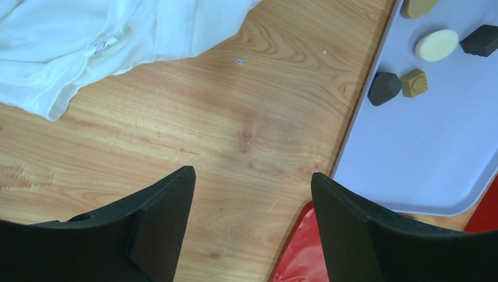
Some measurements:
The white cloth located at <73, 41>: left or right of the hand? left
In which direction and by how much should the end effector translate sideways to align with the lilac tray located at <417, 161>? 20.4 centimetres to the right
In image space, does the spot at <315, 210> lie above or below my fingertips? below
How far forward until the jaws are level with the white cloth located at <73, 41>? 10.4 centimetres
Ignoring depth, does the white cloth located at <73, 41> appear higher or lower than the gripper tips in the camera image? higher
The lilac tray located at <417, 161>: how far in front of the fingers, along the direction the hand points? 10.7 centimetres
